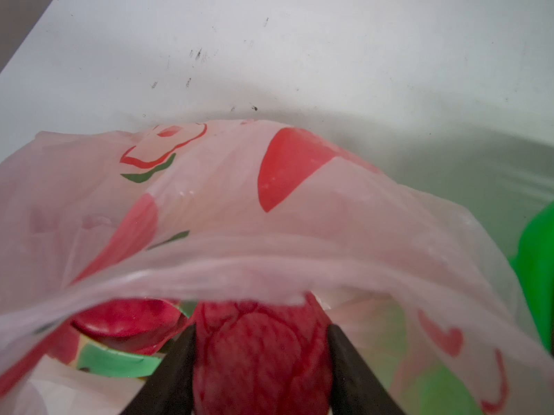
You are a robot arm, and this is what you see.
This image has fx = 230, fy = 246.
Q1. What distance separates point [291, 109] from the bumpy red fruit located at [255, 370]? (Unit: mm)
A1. Around 225 millimetres, point to point.

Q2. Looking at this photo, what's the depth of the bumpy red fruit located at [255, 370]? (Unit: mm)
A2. 72 millimetres.

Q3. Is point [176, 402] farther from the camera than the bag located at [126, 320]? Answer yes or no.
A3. no

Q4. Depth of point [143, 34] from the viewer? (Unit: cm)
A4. The depth is 27.3 centimetres.

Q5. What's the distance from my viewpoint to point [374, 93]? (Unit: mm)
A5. The camera is 248 millimetres from point [374, 93].

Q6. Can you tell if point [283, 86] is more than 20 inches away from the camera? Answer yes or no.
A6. no

